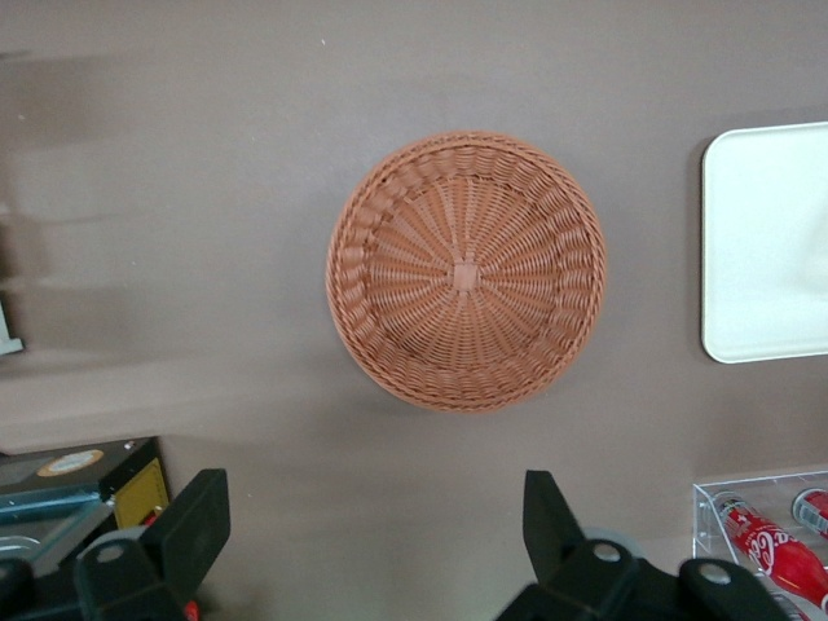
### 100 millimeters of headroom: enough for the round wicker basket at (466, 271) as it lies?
Yes.

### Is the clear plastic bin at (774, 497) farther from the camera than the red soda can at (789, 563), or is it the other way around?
The clear plastic bin.

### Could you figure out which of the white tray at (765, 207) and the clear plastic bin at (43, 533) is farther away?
The white tray.

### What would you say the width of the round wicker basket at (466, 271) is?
About 291 millimeters.

